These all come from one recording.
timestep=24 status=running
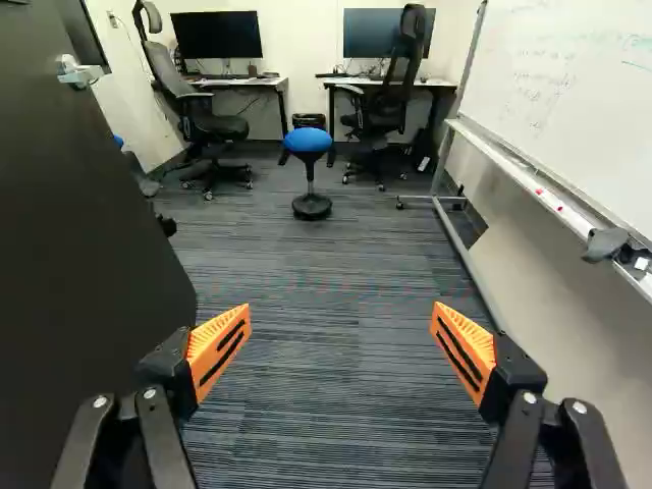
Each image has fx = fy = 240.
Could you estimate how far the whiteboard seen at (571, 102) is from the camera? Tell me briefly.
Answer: Roughly 73.9 cm.
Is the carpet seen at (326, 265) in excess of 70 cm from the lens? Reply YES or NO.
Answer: YES
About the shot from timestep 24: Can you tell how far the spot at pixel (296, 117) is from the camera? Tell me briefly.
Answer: 274.9 cm from the camera.
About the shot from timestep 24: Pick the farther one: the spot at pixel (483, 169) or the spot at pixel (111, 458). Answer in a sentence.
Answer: The spot at pixel (483, 169) is the more distant one.
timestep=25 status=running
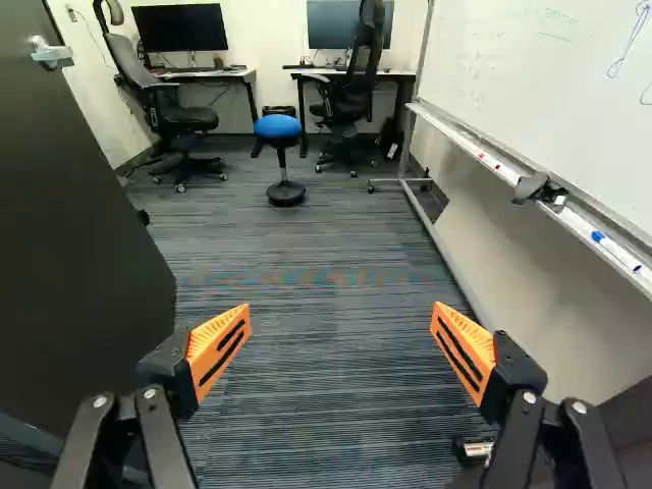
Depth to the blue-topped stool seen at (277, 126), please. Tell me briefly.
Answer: Close to 156.0 cm.
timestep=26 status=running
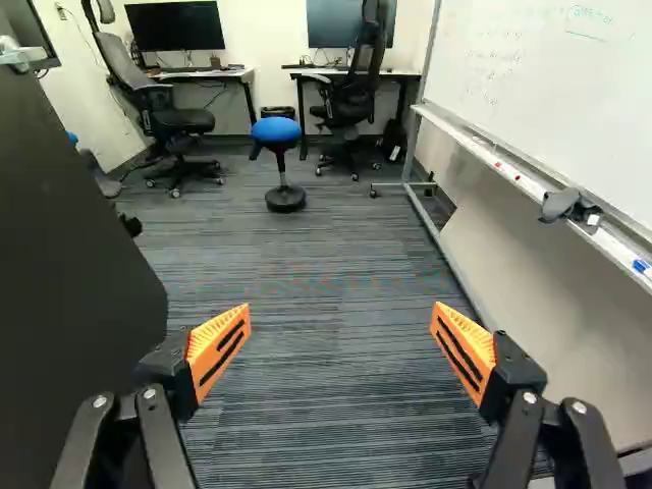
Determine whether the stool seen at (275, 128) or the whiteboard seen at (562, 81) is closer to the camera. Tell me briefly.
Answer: the whiteboard
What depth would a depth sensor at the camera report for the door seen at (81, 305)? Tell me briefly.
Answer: Roughly 62.1 cm from the viewpoint.
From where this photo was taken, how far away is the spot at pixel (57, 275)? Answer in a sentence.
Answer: The depth is 56.4 cm.
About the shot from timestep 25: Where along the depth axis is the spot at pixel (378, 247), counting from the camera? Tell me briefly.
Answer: Around 155.7 cm.
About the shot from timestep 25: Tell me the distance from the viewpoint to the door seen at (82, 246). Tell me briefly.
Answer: 65.0 cm.
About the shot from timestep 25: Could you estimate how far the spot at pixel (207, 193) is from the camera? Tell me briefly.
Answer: Depth: 206.3 cm.
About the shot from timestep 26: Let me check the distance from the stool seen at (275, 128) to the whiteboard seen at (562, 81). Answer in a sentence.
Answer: That's roughly 133.0 cm.
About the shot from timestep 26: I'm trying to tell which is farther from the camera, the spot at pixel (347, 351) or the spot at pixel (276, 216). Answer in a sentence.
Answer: The spot at pixel (276, 216) is further away.
